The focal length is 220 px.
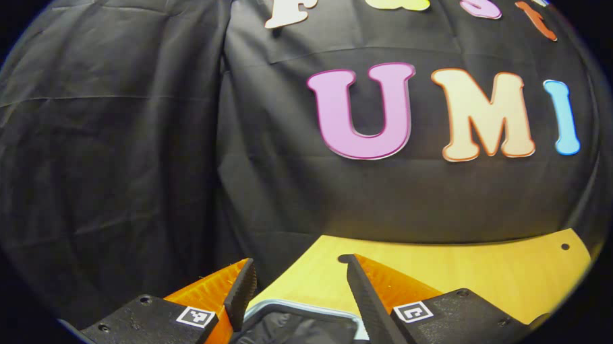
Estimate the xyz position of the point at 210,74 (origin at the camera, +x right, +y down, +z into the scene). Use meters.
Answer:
(-0.392, -0.455, 0.737)

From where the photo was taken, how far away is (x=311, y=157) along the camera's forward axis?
0.710 meters

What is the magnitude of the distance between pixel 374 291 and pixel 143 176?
670 mm

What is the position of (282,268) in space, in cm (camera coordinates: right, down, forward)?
(-10.5, 50.1, 88.5)

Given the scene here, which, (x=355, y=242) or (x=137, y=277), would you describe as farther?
(x=355, y=242)

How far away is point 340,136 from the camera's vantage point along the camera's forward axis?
0.647 meters

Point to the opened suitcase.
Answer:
(298, 340)

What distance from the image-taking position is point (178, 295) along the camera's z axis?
0.252ft

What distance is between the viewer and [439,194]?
22.48 inches

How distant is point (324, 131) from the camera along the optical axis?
26.14 inches

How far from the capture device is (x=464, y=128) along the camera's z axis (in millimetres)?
484

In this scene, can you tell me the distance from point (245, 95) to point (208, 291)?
0.805 m

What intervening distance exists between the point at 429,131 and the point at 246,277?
23.86 inches

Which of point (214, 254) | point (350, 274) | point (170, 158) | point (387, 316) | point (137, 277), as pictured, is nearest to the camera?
point (387, 316)

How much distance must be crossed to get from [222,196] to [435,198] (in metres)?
0.789

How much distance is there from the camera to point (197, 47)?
65.1 centimetres

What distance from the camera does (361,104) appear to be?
60.1 cm

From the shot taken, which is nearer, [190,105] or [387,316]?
[387,316]
